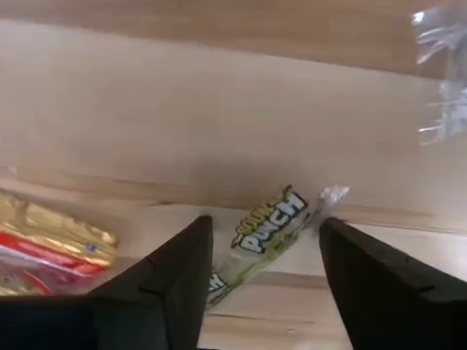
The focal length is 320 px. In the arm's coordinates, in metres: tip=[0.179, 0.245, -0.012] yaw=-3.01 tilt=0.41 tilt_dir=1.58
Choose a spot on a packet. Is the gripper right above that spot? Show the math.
Packet: at (269, 229)
Going straight down, the gripper lands at: (272, 228)
Error right in the picture ≈ -0.001 m
Error up in the picture ≈ 0.005 m
Picture right, in the arm's axes = (cos(yaw), sin(yaw)) = (cos(-3.01), sin(-3.01)) = (-0.991, -0.131)
Picture up, in the arm's axes = (-sin(yaw), cos(yaw)) = (0.131, -0.991)
Move = error right × picture right + error up × picture up = -0.001 × (-0.991, -0.131) + 0.005 × (0.131, -0.991) = (0.002, -0.005) m
Target = tip + move = (0.179, 0.245) + (0.002, -0.005) = (0.181, 0.240) m
Distance to move = √(0.002² + (-0.005)²) = 0.005 m
Lined up (within 0.02 m)? 0.005 < 0.02, so yes
